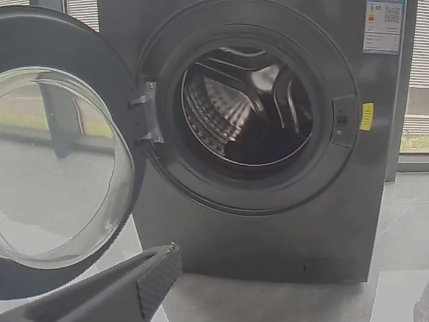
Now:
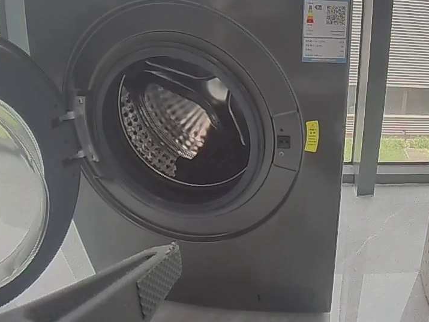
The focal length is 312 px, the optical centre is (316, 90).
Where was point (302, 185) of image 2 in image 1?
[354, 161]
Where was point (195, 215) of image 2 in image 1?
[254, 191]
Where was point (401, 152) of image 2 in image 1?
[418, 143]
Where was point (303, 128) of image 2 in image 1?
[360, 110]
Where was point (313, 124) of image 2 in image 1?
[369, 106]
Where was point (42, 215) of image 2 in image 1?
[124, 189]
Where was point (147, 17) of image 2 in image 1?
[226, 10]
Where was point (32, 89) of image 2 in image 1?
[112, 72]
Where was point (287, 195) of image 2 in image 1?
[341, 170]
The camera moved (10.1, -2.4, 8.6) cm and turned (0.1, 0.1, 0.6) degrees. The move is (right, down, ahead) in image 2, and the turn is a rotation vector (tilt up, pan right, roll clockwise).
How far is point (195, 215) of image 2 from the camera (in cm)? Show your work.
In image 1: (254, 191)
Lens distortion: too large to triangulate
Estimated depth ≈ 55.3 cm
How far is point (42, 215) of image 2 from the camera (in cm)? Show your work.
In image 1: (124, 189)
Lens distortion: too large to triangulate
Estimated depth ≈ 35.1 cm
